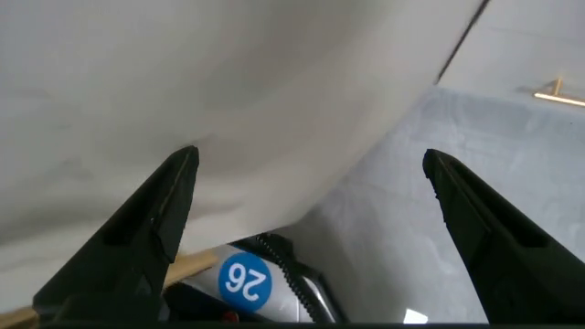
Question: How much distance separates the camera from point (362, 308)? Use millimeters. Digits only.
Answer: 673

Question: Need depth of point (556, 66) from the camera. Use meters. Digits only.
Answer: 0.440

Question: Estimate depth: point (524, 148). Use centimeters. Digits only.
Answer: 64.4

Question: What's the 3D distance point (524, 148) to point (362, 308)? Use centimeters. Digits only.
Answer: 49.9

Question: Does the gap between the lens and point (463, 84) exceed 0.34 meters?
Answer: Yes

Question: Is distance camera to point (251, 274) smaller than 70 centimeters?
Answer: Yes

